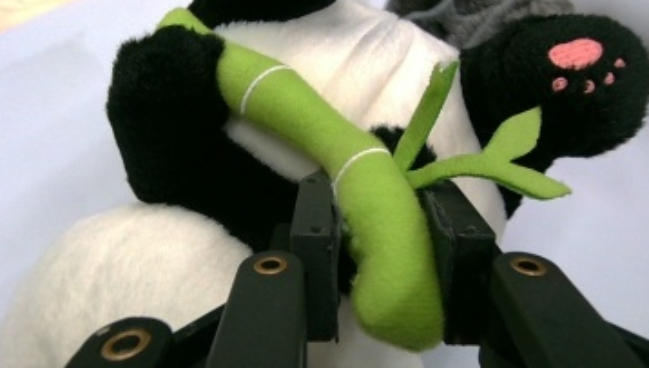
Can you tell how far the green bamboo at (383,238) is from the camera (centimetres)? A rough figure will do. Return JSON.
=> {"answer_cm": 9}
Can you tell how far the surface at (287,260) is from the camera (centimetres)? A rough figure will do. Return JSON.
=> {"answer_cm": 7}
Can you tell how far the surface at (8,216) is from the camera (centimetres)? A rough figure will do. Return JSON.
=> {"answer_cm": 22}
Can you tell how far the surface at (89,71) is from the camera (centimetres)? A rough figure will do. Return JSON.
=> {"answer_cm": 27}
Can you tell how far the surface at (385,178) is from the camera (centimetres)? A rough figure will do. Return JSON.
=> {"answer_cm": 9}
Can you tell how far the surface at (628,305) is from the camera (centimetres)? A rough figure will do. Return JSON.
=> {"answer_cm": 23}
